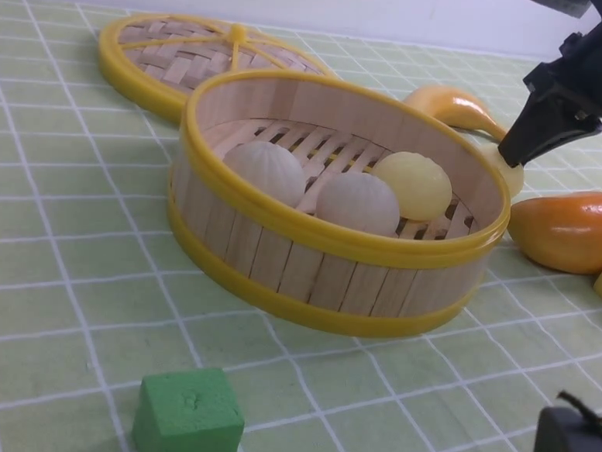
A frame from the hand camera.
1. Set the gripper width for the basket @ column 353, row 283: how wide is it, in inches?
7.6 in
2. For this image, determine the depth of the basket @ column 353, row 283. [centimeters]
37.9 cm
